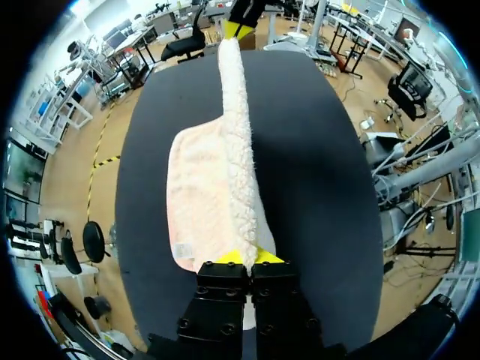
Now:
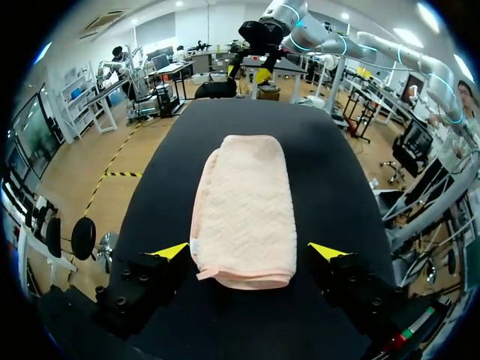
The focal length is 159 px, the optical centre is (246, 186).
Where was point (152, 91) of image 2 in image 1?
[116, 68]
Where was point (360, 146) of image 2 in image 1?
[351, 82]
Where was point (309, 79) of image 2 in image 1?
[288, 16]
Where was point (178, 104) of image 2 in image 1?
[147, 70]
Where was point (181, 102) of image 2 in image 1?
[151, 66]
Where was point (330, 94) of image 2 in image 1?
[313, 30]
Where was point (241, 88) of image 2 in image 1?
[211, 36]
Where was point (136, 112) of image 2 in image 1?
[107, 94]
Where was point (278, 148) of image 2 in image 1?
[245, 119]
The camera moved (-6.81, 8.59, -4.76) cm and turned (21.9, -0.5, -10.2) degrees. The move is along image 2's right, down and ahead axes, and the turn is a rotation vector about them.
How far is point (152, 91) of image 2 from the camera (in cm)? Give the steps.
In image 1: (116, 68)
Lens distortion: too large to triangulate
Estimated depth ≈ 192.5 cm
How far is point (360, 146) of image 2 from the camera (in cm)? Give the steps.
In image 1: (351, 82)
Lens distortion: too large to triangulate
Estimated depth ≈ 176.5 cm
